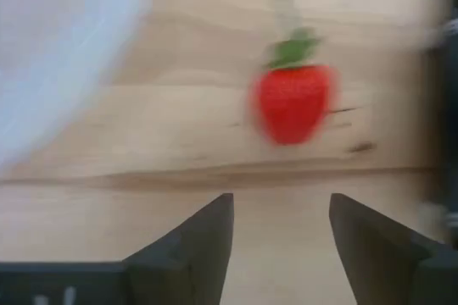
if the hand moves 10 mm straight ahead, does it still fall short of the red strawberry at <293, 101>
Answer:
yes
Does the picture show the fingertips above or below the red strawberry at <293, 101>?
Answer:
below
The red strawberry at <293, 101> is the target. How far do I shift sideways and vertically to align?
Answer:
4 mm right; 35 mm up
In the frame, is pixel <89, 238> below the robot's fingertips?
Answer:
yes
